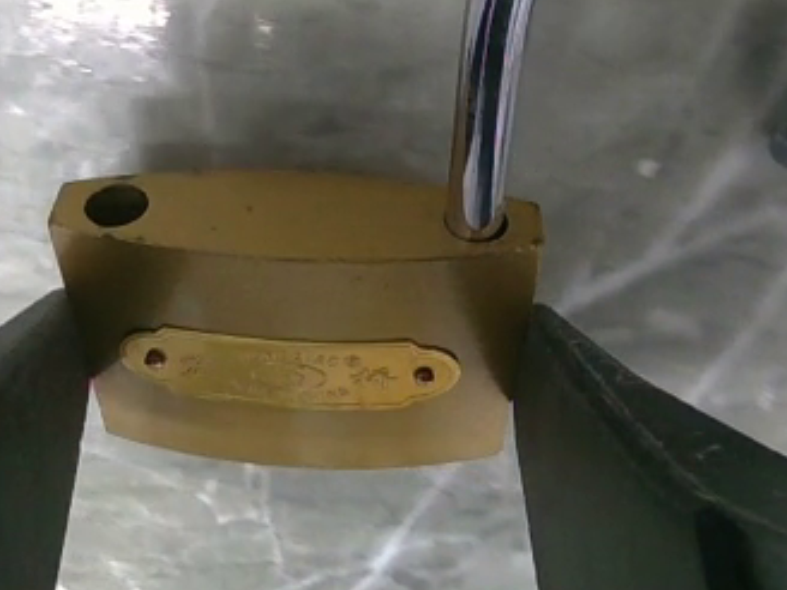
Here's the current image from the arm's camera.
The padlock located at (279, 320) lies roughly 18mm from the fingertips.
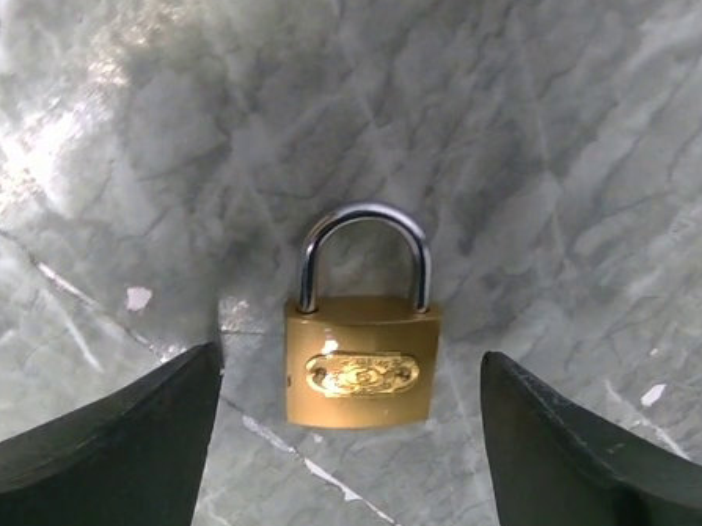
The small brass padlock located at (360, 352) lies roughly 8mm from the fingertips.
